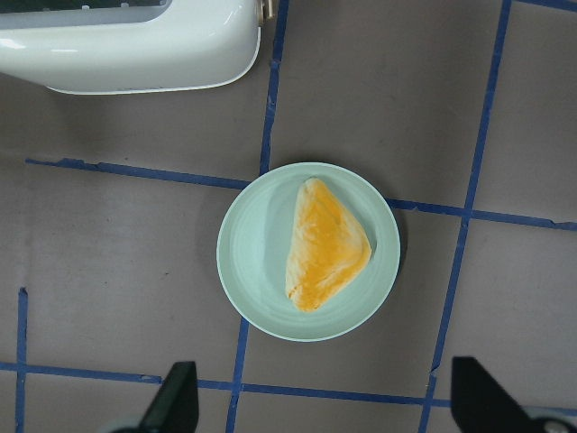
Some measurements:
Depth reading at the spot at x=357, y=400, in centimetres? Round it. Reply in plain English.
51 centimetres from the camera.

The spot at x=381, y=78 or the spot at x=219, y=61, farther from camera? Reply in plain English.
I'd go with the spot at x=381, y=78.

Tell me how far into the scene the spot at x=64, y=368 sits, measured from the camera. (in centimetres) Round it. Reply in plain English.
It's roughly 47 centimetres from the lens.

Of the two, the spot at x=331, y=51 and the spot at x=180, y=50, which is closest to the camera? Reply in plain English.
Should be the spot at x=180, y=50.

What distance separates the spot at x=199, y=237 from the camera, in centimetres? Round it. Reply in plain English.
The camera is 46 centimetres from the spot at x=199, y=237.

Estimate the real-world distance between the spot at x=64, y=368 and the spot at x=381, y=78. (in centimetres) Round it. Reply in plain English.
Around 48 centimetres, point to point.

